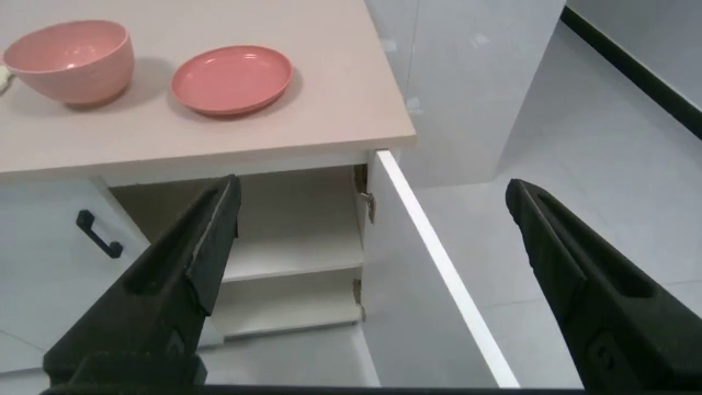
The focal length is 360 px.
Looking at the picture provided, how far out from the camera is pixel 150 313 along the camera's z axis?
0.074 metres

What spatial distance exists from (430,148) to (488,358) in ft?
3.477

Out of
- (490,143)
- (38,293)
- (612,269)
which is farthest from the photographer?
(490,143)

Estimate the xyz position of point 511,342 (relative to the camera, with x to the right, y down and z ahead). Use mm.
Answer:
(482, 443, 1082)

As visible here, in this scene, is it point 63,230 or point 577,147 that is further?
point 577,147

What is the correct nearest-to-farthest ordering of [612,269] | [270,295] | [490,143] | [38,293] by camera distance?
[612,269], [38,293], [270,295], [490,143]

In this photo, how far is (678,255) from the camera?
4.263 ft

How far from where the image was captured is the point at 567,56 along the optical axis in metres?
2.030

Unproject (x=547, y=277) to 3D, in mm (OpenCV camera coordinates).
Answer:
(56, 23, 103)

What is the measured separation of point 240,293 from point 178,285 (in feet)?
3.306

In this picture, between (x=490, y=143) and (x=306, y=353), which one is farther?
(x=490, y=143)

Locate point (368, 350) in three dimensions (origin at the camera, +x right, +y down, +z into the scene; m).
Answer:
(0.048, 0.443, 1.031)

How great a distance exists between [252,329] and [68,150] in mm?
668

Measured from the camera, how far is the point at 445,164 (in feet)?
4.614

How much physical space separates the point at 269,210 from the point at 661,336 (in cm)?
82.6

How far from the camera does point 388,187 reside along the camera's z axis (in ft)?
1.566

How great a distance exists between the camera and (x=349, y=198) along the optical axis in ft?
2.876

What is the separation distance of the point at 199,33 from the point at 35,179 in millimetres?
378

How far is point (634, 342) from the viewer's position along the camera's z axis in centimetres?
7.2

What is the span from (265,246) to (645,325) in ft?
2.537

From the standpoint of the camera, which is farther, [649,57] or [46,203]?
[649,57]

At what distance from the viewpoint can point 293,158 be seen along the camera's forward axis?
0.491m

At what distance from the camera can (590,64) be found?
1987 mm
